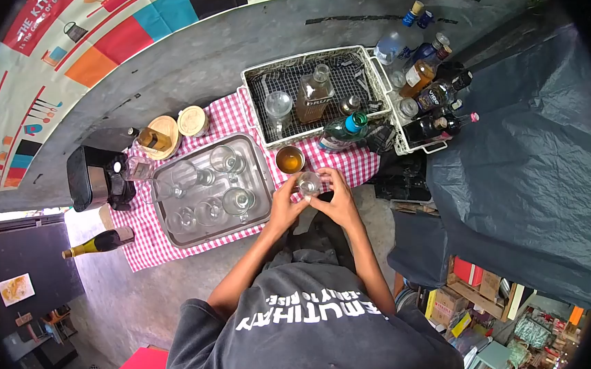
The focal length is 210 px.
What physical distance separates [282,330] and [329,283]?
0.133 metres

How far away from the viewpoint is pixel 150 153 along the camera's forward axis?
0.609m

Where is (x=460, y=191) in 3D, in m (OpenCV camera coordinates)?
(0.655, 0.022, 0.650)

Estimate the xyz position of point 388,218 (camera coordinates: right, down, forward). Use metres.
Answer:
(0.676, 0.246, 1.428)

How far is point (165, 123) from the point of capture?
61.4 centimetres

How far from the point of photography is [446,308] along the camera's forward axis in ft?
2.560

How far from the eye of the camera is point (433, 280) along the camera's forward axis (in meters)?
0.876

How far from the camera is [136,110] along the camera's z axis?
0.491m

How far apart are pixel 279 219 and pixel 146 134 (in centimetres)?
44.8

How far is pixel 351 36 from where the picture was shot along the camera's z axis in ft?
1.727

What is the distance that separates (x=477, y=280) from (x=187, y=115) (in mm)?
1365

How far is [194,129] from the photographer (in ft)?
1.972

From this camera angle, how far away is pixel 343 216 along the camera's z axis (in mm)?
418

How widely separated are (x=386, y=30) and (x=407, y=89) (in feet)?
0.734

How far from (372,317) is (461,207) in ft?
2.275

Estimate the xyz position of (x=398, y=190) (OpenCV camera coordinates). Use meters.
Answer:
(0.545, 0.027, 1.026)

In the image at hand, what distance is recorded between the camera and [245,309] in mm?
293

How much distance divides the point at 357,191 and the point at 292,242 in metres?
0.911
